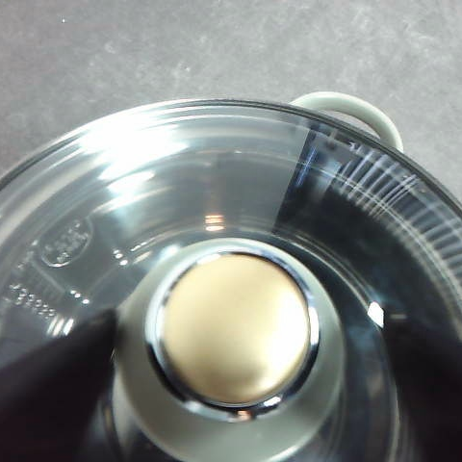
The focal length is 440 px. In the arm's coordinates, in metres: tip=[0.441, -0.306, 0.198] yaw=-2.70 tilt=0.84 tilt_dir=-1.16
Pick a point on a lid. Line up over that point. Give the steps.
Lid: pixel (345, 247)
Where the gripper would land: (248, 320)
Error right in the image: about 0.049 m
Error up in the image: about 0.054 m
Image right, in the arm's axes = (cos(yaw), sin(yaw)) = (cos(-2.70), sin(-2.70)) = (-0.904, -0.427)
Image up, in the arm's axes = (-sin(yaw), cos(yaw)) = (0.427, -0.904)
Move = error right * image right + error up * image up = 0.049 * (-0.904, -0.427) + 0.054 * (0.427, -0.904) = (-0.021, -0.070) m
Goal = tip + move = (0.441, -0.306) + (-0.021, -0.070) = (0.420, -0.376) m
Distance to move = sqrt((-0.021)^2 + (-0.070)^2) = 0.073 m
Lined up before moving (within 0.02 m)? 0.073 >= 0.02, so no
